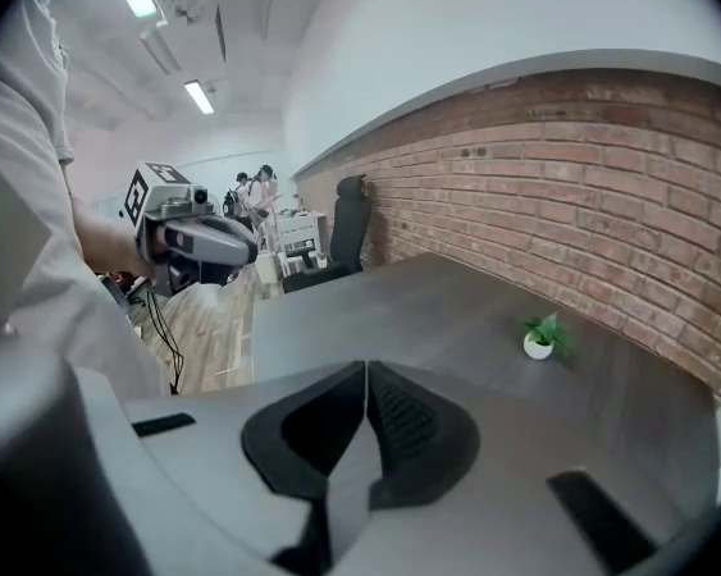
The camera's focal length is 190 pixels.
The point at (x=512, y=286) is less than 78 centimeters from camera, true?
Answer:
Yes.
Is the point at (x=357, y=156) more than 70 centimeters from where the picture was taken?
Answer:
Yes.
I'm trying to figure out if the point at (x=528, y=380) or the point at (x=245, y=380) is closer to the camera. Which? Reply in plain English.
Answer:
The point at (x=528, y=380) is in front.
